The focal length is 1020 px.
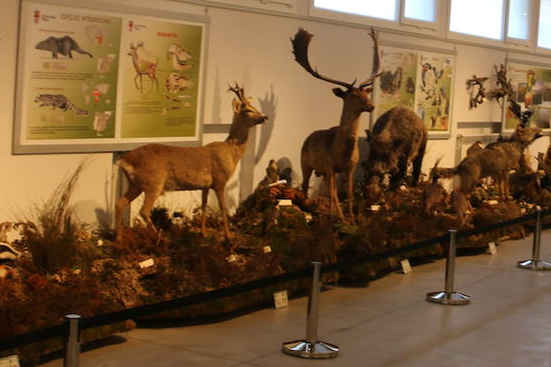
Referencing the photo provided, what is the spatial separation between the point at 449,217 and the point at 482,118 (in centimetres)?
425

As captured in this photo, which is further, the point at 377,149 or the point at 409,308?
the point at 377,149

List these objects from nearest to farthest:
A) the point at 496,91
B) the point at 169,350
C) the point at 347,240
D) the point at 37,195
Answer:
the point at 169,350 → the point at 37,195 → the point at 347,240 → the point at 496,91

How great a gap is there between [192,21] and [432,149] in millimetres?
5216

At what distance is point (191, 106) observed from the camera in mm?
9067

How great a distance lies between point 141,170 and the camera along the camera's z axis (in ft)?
26.5

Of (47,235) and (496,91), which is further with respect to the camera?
(496,91)

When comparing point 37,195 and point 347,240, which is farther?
point 347,240

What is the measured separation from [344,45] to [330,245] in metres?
3.25

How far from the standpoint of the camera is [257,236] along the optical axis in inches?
350

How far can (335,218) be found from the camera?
9.60m

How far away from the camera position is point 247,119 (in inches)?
345

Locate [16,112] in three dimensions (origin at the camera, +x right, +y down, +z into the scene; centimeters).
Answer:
(-188, -52, 757)

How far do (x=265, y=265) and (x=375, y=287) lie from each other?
1.11 metres

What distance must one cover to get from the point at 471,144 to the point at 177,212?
6.68 meters

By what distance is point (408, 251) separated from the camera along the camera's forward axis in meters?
7.68

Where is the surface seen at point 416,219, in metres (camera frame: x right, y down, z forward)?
(1.43, 0.37, 10.30)

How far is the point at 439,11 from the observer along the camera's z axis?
1310cm

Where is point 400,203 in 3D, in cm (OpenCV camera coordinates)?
(133, 22, 1074)

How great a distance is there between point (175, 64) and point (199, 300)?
155 inches

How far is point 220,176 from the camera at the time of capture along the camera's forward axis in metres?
8.52

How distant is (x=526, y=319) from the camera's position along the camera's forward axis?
7630mm

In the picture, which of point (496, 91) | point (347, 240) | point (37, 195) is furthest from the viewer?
point (496, 91)
